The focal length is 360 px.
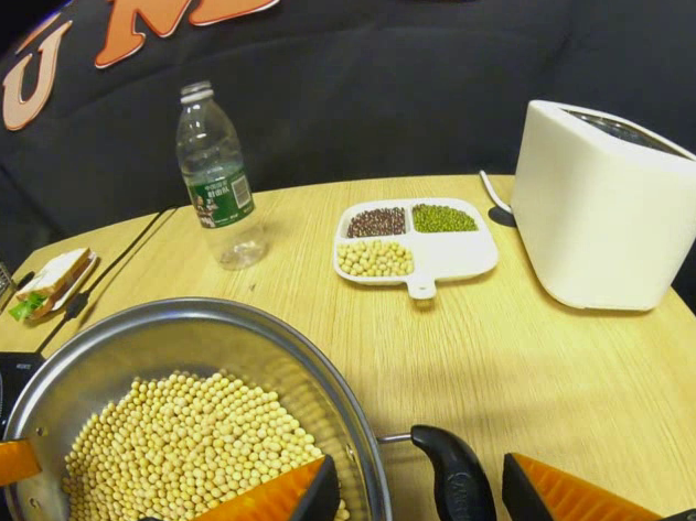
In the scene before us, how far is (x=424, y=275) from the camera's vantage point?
278 mm

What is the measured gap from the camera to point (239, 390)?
8.15 inches

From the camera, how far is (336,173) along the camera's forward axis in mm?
587

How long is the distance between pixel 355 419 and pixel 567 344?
0.178 m

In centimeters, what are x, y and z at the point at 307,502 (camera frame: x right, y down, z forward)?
(-1.8, 9.0, 9.2)

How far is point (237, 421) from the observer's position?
18.9 centimetres

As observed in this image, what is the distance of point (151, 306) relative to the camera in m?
0.206

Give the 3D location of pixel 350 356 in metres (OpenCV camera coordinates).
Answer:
(0.000, 0.076, 0.240)

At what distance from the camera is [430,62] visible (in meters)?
0.450

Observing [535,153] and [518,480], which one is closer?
[518,480]

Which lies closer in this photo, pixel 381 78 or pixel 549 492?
pixel 549 492

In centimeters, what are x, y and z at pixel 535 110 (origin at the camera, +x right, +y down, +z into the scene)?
(16.4, -16.9, 27.3)

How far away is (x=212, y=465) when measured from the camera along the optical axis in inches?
6.45

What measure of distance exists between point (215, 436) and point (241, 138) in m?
0.518

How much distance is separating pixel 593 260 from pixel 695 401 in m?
0.145

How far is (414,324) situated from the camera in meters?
0.256

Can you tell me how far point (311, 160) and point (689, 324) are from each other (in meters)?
0.574

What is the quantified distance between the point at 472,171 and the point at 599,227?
396 millimetres

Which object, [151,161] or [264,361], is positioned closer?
[264,361]

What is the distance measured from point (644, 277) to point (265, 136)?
0.557 m

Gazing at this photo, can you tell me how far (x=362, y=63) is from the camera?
0.462 metres

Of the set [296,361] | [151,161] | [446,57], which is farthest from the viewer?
[151,161]

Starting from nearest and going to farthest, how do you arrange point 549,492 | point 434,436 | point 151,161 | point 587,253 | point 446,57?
point 549,492, point 434,436, point 587,253, point 446,57, point 151,161
